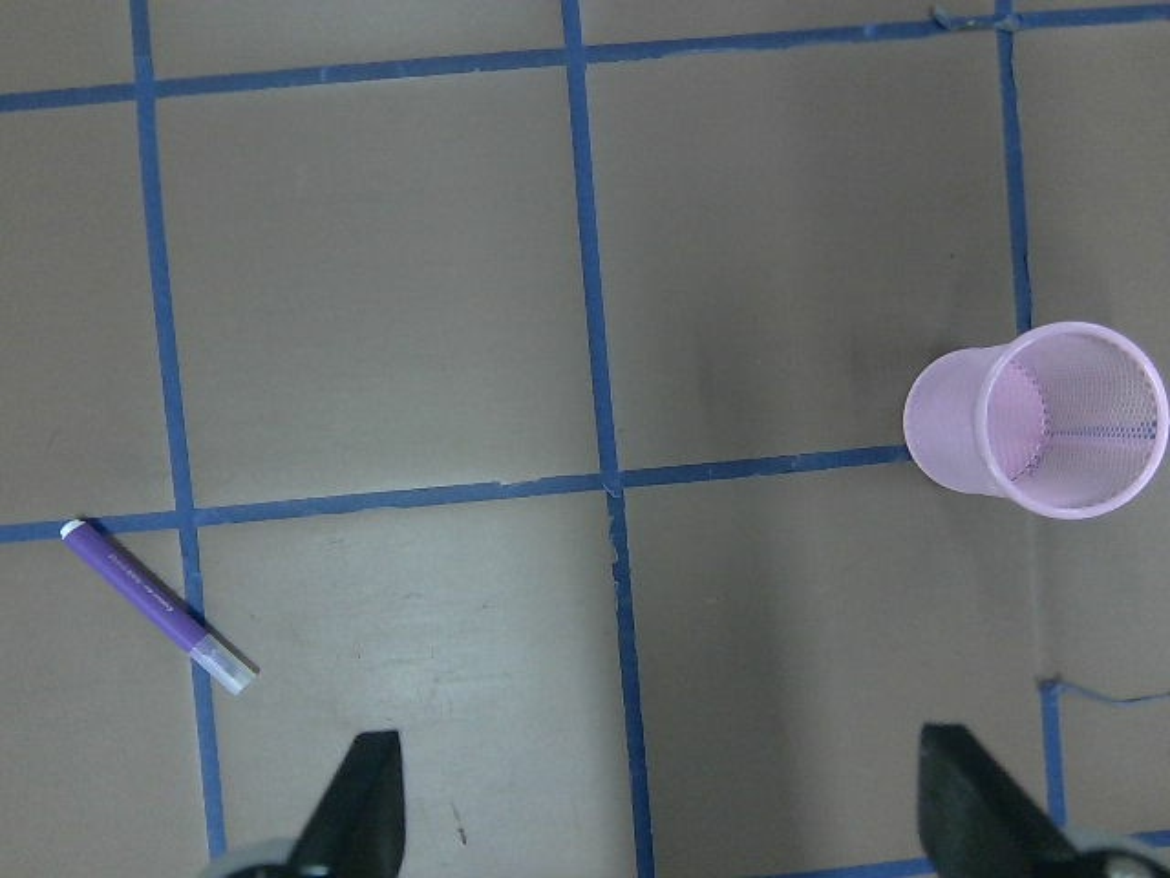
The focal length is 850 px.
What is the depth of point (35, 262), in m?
0.473
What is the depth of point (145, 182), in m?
0.473
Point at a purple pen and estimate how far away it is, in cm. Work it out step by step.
Location: (92, 547)
Edges: (69, 523), (248, 685)
Apparent size = sqrt((248 - 69)**2 + (685 - 523)**2) = 241 px
Real size ~ 13.3 cm
Depth = focal length * real size / apparent size = 850 * 13.3 / 241 = 46.9 cm
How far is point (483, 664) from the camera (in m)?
0.483
